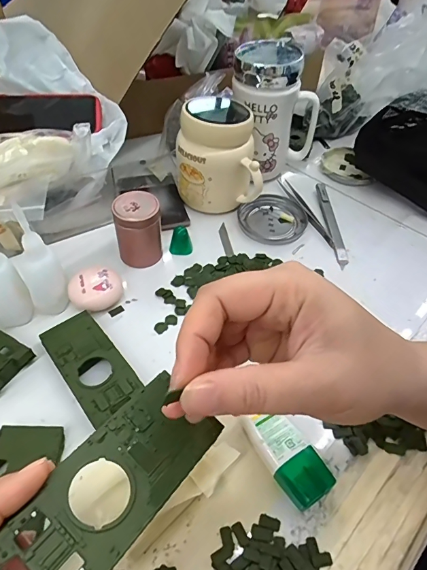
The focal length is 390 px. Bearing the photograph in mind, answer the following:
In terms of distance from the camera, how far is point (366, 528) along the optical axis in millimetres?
266

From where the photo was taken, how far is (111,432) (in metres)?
0.187

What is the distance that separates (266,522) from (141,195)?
29.3 centimetres

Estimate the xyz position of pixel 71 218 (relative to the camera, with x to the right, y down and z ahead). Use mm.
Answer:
(-152, -71, 422)

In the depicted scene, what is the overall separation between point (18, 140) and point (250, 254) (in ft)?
0.813

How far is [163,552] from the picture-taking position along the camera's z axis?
0.830 feet

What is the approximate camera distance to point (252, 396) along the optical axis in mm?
157

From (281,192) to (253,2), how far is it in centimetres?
56.3

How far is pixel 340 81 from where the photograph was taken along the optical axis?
529 millimetres

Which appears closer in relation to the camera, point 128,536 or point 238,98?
point 128,536

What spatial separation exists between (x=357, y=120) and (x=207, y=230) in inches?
12.25

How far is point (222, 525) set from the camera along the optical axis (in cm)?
26.3

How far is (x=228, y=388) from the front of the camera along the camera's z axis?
0.515 feet

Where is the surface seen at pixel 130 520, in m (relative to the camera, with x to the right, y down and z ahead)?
(-0.035, 0.100, 0.168)

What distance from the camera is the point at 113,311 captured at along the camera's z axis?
0.371 metres

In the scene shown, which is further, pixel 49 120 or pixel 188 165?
pixel 49 120

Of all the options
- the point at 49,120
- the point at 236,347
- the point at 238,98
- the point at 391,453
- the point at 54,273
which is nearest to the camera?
the point at 236,347

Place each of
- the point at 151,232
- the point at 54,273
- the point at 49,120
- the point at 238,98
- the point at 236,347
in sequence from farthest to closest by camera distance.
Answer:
the point at 49,120, the point at 238,98, the point at 151,232, the point at 54,273, the point at 236,347

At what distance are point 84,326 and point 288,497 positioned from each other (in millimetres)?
211

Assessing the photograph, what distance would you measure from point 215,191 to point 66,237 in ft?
0.562

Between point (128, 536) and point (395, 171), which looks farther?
point (395, 171)

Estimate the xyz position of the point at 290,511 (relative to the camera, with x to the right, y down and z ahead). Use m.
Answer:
(0.053, 0.155, 0.271)

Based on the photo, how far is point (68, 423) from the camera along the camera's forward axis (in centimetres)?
30.0
